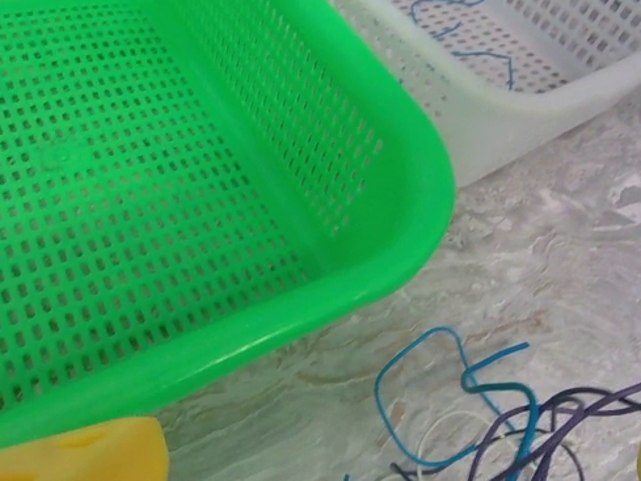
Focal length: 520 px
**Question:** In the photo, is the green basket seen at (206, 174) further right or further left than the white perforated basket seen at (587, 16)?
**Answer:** left

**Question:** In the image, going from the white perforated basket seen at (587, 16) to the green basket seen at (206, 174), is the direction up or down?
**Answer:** down

